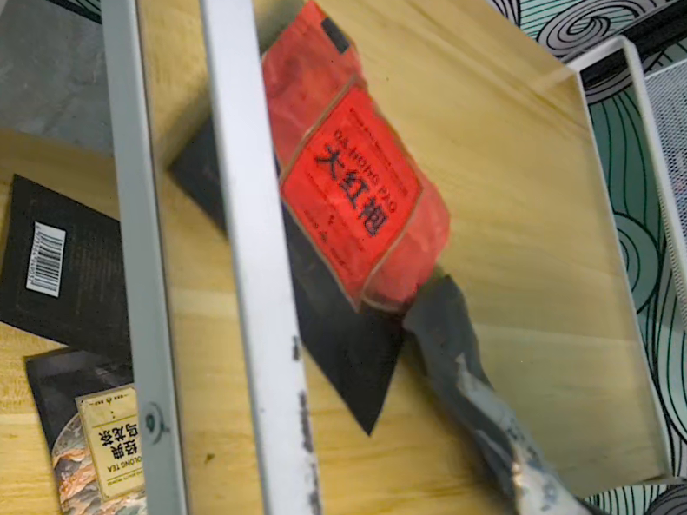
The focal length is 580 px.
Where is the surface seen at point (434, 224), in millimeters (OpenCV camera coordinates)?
(24, -8, 191)

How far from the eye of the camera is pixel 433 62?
0.242m

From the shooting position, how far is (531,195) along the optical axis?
28.2 cm

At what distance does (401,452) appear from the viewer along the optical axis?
0.519 feet

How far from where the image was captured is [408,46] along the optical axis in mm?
230

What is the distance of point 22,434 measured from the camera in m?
0.235

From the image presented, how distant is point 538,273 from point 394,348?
4.60 inches

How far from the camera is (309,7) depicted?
175mm

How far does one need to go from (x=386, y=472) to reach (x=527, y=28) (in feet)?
2.443

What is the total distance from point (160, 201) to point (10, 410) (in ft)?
0.582

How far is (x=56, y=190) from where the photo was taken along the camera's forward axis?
0.289 meters

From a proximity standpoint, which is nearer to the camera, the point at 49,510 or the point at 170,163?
the point at 170,163

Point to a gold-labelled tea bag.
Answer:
(107, 456)

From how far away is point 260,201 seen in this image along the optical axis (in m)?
0.105

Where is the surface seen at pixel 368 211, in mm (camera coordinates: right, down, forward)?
(5, -10, 167)

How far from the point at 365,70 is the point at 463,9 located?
0.305ft

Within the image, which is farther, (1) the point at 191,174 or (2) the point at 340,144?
(2) the point at 340,144

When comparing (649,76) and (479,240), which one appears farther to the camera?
(649,76)
